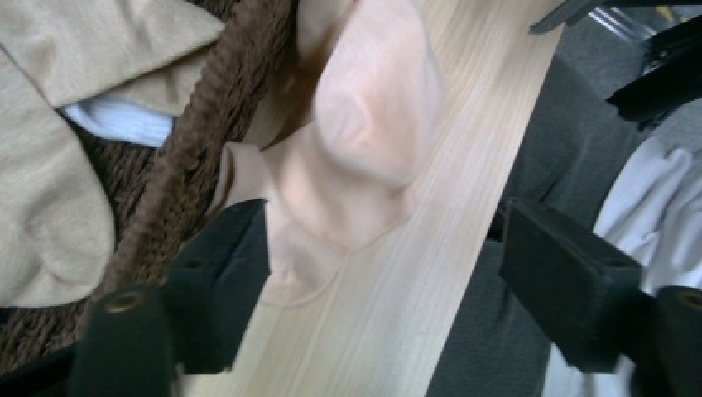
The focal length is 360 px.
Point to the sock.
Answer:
(356, 134)

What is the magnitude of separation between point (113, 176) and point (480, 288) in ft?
0.994

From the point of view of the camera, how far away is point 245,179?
7.93 inches

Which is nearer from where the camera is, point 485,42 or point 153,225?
point 153,225

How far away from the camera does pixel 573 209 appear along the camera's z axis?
1.123 feet

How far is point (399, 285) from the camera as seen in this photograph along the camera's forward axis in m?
0.227

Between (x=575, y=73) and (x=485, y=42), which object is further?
(x=575, y=73)

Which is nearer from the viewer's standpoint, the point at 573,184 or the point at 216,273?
the point at 216,273

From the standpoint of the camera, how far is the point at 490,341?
1.067ft

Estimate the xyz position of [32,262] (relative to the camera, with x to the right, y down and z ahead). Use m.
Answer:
(-0.145, 0.029, 0.162)

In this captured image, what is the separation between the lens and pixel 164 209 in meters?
0.093

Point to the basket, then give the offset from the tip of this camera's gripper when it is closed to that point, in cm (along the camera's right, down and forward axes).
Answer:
[199, 124], offset (-4.9, -2.6, -2.1)

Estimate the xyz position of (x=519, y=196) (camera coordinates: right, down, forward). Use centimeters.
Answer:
(17.0, -0.3, 36.4)

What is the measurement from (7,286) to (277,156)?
0.136m

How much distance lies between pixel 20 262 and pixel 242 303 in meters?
0.146

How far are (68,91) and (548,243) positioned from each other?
19.9 cm

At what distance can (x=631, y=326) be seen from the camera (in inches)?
2.63

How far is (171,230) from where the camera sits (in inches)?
4.42

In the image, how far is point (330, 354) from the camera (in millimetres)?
213
